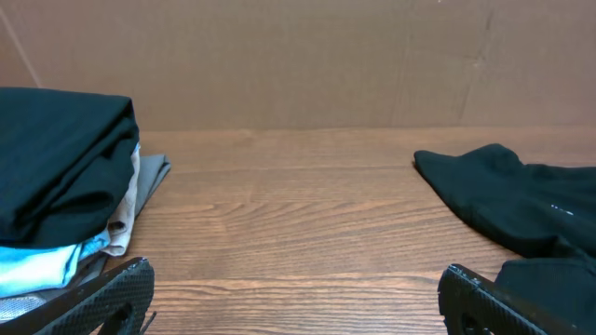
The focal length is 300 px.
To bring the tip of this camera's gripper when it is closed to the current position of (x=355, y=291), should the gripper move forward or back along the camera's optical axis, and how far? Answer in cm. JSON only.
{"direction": "forward", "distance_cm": 18.8}

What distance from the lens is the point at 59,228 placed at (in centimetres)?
26.5

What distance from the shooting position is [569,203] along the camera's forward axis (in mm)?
394

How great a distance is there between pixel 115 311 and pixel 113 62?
582mm

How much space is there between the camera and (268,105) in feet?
1.928

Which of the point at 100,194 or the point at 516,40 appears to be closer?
the point at 100,194

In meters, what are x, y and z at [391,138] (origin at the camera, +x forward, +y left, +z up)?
(0.574, -0.175, 0.057)

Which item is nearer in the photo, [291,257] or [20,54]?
[291,257]

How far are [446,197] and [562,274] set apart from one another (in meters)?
0.142

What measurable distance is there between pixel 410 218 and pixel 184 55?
45.6 cm

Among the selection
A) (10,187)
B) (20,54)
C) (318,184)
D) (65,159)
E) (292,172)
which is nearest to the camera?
(10,187)

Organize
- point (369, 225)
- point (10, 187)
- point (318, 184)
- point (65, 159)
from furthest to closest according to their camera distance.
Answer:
point (318, 184) > point (369, 225) > point (65, 159) > point (10, 187)

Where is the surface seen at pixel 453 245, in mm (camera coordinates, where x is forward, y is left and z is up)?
(335, -171, -86)

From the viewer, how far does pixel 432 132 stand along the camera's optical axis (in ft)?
1.967

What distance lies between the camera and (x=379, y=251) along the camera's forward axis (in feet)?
1.071

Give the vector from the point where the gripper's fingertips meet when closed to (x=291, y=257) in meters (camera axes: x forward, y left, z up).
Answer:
(0.224, 0.008, -0.060)

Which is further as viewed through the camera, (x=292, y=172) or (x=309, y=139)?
(x=309, y=139)

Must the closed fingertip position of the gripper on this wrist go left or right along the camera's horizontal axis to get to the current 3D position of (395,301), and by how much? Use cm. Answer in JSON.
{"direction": "right", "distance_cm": 8.8}

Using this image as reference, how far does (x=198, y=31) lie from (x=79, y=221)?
1.209 feet

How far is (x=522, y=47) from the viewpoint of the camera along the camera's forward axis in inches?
21.66

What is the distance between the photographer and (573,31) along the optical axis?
21.18 inches

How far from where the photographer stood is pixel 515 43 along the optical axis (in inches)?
21.44

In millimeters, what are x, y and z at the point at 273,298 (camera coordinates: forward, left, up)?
(277, 24, -119)

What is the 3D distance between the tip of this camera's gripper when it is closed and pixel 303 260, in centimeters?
23.1

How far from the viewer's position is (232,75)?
0.555m

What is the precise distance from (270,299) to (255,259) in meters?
0.051

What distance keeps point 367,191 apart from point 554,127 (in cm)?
48.6
